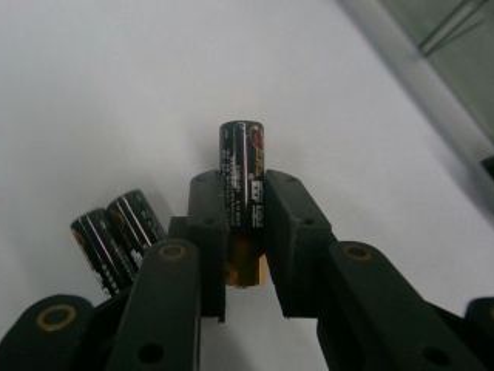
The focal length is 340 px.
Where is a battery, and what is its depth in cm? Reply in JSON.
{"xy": [138, 229], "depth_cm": 11.3}
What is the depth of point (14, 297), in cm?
12.5
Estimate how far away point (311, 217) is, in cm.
7.7
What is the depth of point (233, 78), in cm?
13.5
